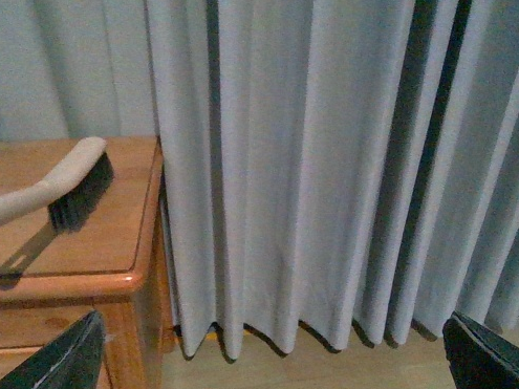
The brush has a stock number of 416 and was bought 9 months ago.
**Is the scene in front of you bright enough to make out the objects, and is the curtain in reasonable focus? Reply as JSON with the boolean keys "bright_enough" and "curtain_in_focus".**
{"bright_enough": true, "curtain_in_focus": true}

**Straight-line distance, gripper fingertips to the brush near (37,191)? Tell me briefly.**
Roughly 34.9 centimetres.

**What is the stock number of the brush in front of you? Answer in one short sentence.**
The brush's stock number is 416.

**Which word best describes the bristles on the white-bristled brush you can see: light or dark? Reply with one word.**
Dark

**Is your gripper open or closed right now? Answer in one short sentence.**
My gripper is open.

